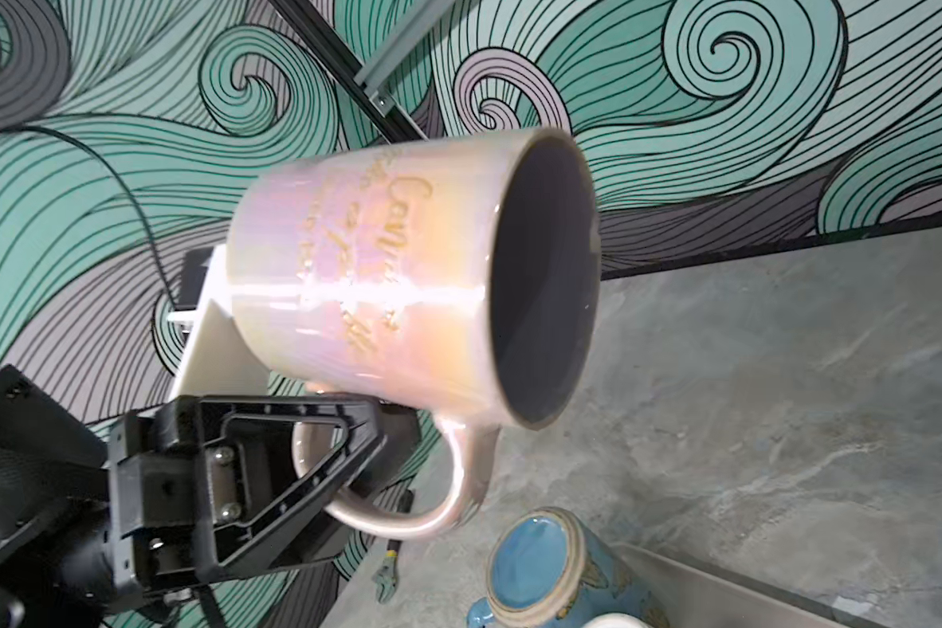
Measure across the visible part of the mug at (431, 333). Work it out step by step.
Real size ≈ 12.4 cm
Endpoints: (261, 362), (597, 305)
Size in pixels = sqrt((597 - 261)^2 + (362 - 305)^2) = 341 px
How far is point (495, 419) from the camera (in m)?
0.164
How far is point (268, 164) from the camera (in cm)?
72.7
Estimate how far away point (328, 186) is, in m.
0.174
